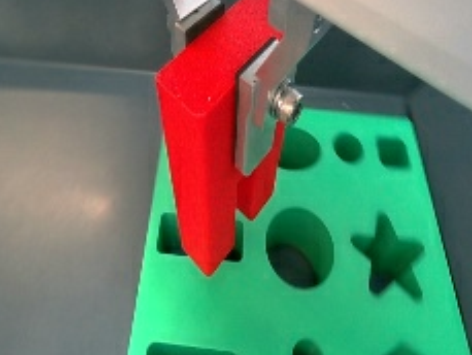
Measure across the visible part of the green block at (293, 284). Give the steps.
Real size ≈ 22.9 cm
Endpoints: (141, 284), (450, 284)
Apparent size = 450 - 141 = 309 px
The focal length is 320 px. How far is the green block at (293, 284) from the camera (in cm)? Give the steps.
Depth = focal length × real size / apparent size = 320 × 22.9 / 309 = 23.7 cm
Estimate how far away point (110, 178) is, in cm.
33.5
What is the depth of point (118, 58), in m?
0.397
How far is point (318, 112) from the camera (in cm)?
30.6
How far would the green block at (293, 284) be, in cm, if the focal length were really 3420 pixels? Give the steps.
Depth = focal length × real size / apparent size = 3420 × 22.9 / 309 = 253.5 cm
